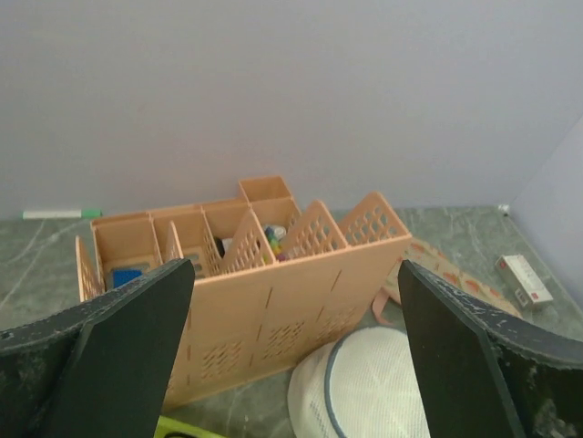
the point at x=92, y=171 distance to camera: 657mm
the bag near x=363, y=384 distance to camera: 469mm
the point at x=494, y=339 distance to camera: 74mm
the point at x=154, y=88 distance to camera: 584mm
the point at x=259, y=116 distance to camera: 653mm
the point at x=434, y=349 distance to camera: 105mm
